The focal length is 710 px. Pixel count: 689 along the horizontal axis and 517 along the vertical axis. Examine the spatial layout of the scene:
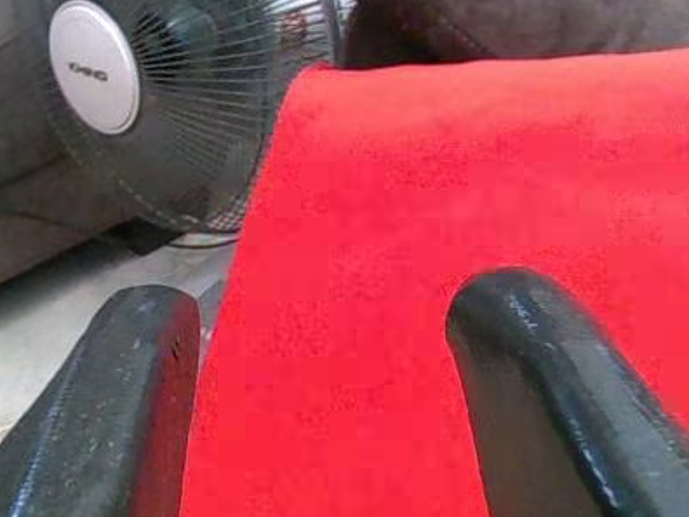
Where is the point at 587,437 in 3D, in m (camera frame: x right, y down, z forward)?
(0.022, 0.016, 0.066)

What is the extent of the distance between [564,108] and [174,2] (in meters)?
0.35

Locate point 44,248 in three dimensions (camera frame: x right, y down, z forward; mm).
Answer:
(-350, -13, 801)

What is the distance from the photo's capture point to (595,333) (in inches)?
3.20

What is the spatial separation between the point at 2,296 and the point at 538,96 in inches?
31.40

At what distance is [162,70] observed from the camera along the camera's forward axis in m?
0.52

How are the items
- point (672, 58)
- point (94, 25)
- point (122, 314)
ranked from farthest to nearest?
point (94, 25) > point (672, 58) > point (122, 314)

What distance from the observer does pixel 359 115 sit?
0.35m

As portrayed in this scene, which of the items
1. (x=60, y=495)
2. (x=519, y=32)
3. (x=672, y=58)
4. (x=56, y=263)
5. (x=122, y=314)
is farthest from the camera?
(x=56, y=263)

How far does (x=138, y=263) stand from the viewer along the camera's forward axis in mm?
935

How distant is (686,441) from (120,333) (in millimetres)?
58

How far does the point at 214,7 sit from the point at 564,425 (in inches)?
20.06

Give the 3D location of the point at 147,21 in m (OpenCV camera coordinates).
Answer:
(-0.152, -0.182, 0.536)

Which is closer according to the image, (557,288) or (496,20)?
(557,288)

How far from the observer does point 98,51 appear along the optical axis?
0.50 meters

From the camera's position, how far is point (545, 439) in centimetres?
7.3

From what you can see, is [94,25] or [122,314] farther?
[94,25]

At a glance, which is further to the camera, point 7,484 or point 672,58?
point 672,58

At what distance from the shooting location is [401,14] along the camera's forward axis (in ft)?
1.23

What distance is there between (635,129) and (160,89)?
13.78 inches

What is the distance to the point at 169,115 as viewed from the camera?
520 millimetres

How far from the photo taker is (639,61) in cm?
28.2

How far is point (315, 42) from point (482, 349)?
16.78 inches
